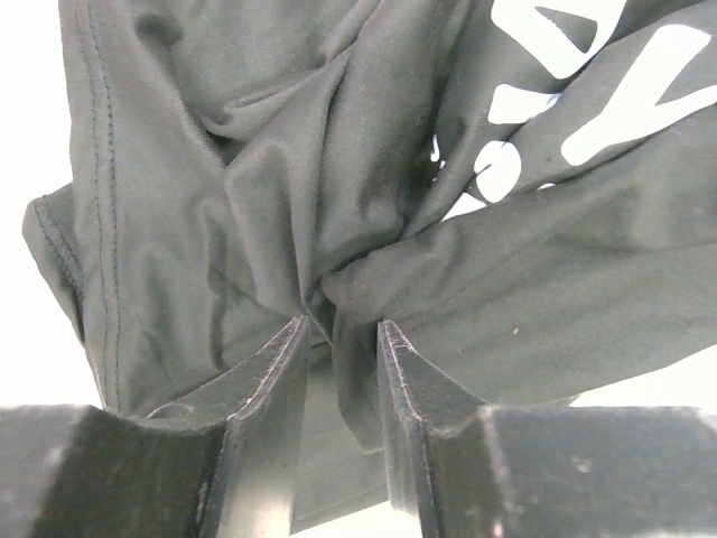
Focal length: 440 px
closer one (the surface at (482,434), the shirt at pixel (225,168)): the surface at (482,434)
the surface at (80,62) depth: 16.4 centimetres
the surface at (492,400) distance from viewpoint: 18.2 centimetres
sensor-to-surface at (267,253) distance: 16.4 centimetres
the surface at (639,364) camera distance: 17.5 centimetres
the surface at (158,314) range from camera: 19.6 centimetres
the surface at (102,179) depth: 17.6 centimetres
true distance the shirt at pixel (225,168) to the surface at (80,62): 6.8 centimetres
